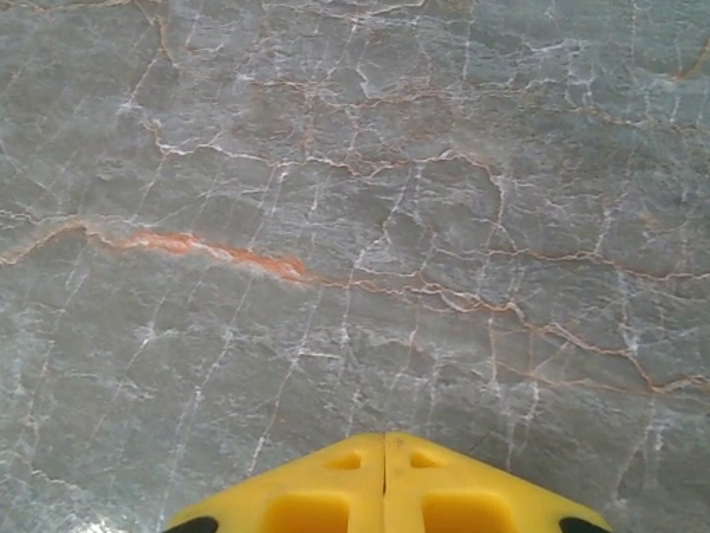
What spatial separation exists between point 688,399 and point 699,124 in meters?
0.068

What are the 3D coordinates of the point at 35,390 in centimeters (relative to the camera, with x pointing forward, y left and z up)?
(13.8, 7.9, -3.0)

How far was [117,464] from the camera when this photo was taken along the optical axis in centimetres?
12.5

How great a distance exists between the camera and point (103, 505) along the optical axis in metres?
0.122

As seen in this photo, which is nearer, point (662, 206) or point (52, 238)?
point (662, 206)

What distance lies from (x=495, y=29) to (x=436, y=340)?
93 mm

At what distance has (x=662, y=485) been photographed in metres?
0.099

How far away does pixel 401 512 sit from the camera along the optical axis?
66 mm

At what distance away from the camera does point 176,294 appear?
0.459ft

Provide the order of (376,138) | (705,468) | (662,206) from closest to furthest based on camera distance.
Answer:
(705,468) → (662,206) → (376,138)

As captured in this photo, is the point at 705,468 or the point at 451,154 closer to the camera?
the point at 705,468

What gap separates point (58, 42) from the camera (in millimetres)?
194

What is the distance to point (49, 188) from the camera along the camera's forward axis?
0.165m

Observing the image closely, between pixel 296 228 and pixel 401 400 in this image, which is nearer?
pixel 401 400

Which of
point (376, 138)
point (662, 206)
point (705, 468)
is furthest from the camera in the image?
point (376, 138)

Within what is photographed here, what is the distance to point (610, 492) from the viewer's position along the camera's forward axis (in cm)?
10.0

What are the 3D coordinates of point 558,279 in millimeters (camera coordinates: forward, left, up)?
(119, -46, -3)

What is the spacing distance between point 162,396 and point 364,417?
4.8 cm

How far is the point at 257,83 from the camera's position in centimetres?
16.4

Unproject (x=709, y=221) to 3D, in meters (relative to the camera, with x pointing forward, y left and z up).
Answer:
(0.116, -0.079, 0.010)

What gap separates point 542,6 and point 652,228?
76 millimetres

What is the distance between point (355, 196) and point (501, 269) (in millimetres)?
42
